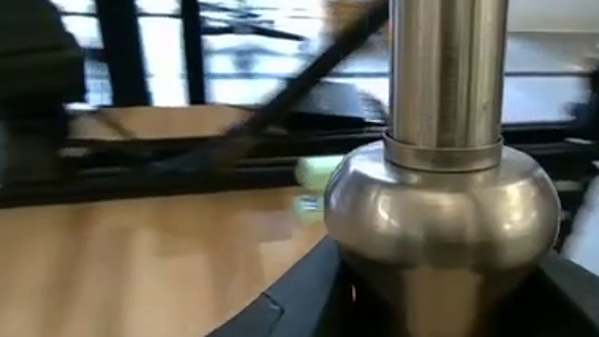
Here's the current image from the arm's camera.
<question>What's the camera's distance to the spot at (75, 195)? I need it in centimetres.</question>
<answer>48.1</answer>
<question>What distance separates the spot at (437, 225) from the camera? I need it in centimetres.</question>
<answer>7.4</answer>
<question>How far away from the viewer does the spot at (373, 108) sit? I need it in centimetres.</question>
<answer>64.4</answer>
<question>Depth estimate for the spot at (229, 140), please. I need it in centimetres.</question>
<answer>49.7</answer>
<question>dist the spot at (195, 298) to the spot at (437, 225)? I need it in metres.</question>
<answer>0.344</answer>
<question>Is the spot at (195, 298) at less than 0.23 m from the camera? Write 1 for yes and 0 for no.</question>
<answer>0</answer>
